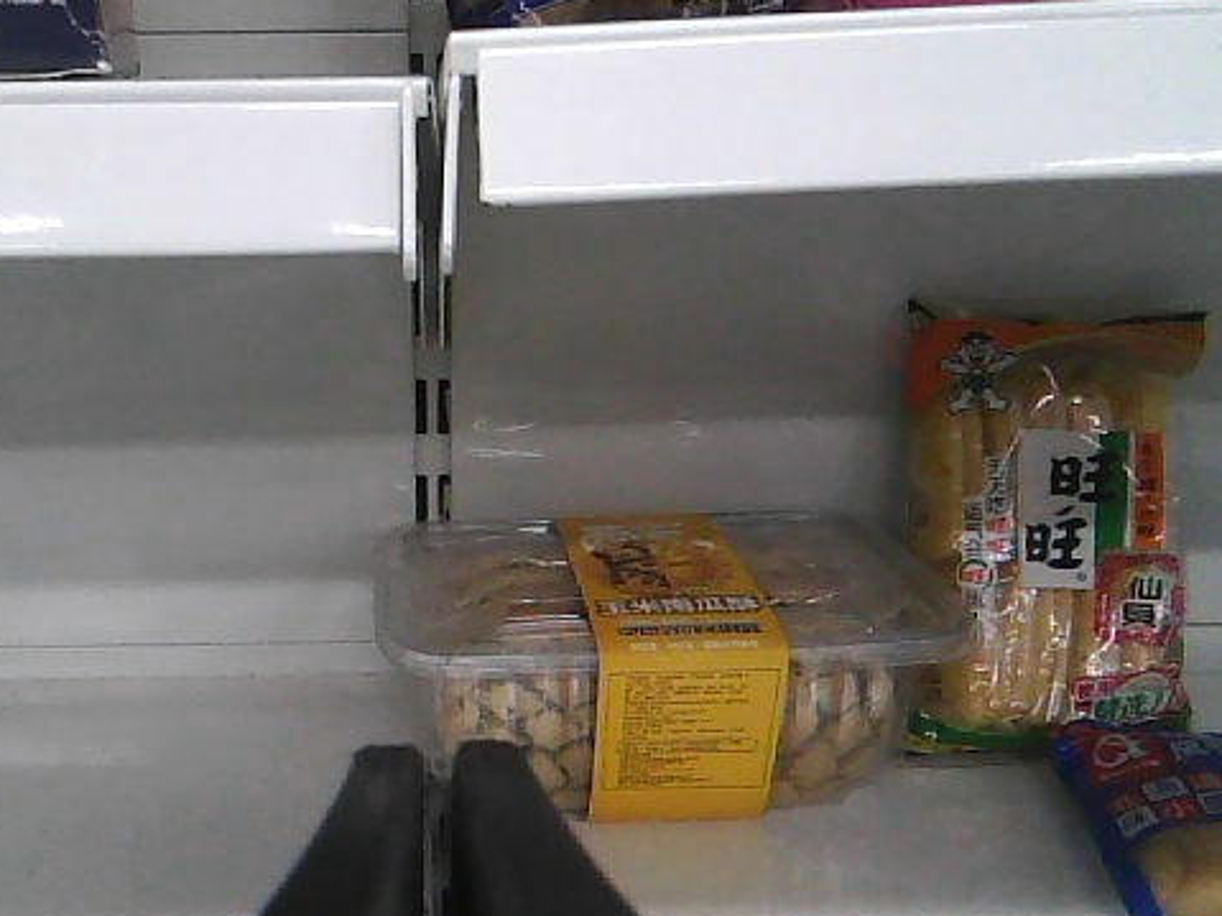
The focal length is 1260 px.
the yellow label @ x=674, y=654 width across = 7.4 centimetres.
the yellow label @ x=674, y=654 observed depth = 48.4 centimetres.
